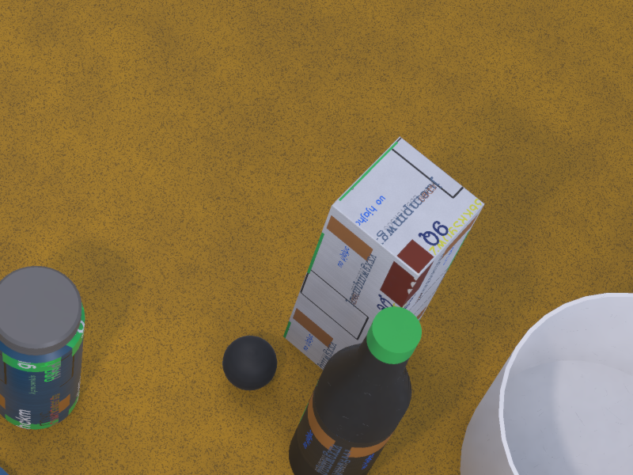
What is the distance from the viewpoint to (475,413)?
1.11m

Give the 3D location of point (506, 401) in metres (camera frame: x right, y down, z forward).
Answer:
(0.143, 0.123, 1.131)

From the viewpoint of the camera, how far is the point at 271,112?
1.22 meters

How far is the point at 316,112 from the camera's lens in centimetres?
122.5

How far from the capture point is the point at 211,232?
115.9cm

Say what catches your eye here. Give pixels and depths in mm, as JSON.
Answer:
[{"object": "box", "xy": [380, 250], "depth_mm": 942}, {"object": "ball", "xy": [249, 362], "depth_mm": 1074}]

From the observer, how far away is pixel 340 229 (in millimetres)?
959

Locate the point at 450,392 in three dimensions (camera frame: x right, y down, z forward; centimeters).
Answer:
(10.1, 11.6, 113.1)

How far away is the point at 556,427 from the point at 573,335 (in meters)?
0.07

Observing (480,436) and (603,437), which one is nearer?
(480,436)

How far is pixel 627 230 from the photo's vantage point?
48.14 inches

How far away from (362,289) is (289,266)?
6.77 inches

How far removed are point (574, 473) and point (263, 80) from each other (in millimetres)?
401

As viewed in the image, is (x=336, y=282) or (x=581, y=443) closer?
(x=336, y=282)

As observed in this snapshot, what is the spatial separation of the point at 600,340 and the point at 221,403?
28.7cm

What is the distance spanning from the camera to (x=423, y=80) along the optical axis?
1.26 meters

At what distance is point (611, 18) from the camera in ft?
4.33

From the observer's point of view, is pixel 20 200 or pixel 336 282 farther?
pixel 20 200
